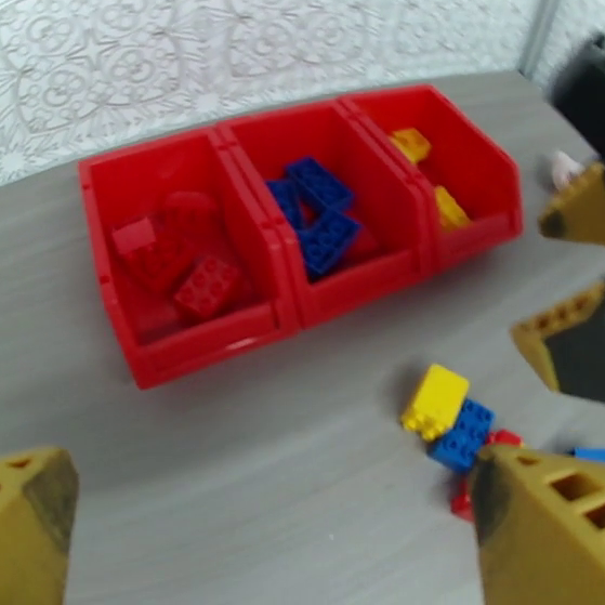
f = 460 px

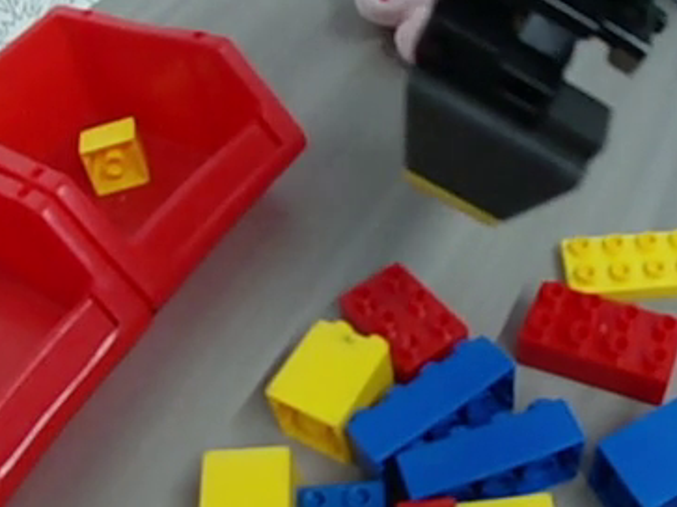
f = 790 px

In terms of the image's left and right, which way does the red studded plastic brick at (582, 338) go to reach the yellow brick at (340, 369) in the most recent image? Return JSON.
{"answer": "left"}
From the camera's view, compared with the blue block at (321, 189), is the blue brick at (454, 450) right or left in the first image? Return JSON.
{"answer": "right"}
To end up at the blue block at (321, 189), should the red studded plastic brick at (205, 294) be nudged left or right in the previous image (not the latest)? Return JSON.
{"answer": "right"}
